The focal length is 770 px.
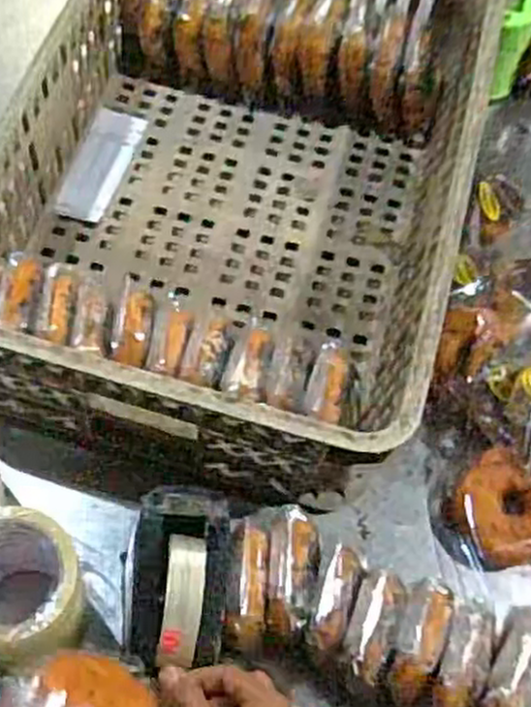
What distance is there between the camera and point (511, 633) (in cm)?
59.1

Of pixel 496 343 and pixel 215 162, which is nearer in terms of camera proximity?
pixel 496 343

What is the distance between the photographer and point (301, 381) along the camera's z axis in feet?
2.202

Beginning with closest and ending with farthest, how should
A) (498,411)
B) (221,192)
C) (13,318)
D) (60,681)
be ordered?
(60,681) → (13,318) → (498,411) → (221,192)

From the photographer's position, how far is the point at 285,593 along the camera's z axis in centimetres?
56.5

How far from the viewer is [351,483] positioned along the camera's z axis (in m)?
0.689

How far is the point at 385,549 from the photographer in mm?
699

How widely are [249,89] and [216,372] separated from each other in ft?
1.402

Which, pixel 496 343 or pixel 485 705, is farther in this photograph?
pixel 496 343

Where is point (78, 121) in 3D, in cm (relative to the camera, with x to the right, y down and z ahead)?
(-21.0, -25.4, 88.3)

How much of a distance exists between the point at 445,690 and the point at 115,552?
11.10 inches

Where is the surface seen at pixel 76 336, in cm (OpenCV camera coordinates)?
(-16.3, -1.3, 65.7)

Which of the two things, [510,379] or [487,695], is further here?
[510,379]

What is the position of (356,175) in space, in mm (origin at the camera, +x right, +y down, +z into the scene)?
(96, -193, 927)

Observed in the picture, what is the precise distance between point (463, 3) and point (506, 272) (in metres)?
0.311

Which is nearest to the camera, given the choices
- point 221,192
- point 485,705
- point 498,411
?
point 485,705

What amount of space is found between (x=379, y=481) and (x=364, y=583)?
5.99 inches

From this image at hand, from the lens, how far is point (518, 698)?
21.63 inches

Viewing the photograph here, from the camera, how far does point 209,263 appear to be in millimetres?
834

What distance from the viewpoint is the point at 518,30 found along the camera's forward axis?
0.979 meters

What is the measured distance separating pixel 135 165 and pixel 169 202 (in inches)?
2.54

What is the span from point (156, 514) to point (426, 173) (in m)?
0.540

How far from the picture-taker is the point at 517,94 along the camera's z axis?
1.016 metres
